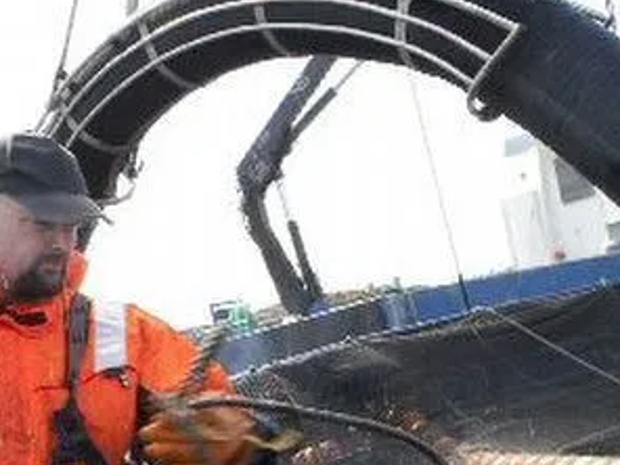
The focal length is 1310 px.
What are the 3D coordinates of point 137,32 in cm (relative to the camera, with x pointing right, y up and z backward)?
(-102, 117, -770)

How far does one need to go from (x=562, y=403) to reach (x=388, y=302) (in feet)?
11.5

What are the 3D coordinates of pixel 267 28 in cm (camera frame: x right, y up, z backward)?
(-23, 105, -682)

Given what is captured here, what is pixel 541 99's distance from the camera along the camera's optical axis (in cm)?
557

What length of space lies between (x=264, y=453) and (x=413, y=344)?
9.69 m

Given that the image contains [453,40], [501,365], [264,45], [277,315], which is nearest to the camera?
[453,40]

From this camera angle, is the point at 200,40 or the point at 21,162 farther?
the point at 200,40

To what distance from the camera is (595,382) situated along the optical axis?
539 inches

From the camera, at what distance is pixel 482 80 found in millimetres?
5657

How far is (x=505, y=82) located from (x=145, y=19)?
274 centimetres

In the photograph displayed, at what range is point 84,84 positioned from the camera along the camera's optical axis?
8.13 meters

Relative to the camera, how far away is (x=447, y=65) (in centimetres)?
590

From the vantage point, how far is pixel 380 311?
1606 cm

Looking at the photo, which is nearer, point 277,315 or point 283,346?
point 283,346

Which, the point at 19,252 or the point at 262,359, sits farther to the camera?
the point at 262,359

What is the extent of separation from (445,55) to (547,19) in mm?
499

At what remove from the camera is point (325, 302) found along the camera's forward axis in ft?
64.9

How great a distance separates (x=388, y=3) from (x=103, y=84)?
2477 mm

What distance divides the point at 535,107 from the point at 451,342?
728 centimetres

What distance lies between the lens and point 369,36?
633 cm

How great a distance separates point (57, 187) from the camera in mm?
3180

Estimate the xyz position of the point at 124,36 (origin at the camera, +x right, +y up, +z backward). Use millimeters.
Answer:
(-1104, 1159, -7782)

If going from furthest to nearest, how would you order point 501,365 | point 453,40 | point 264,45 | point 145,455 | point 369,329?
point 369,329
point 501,365
point 264,45
point 453,40
point 145,455
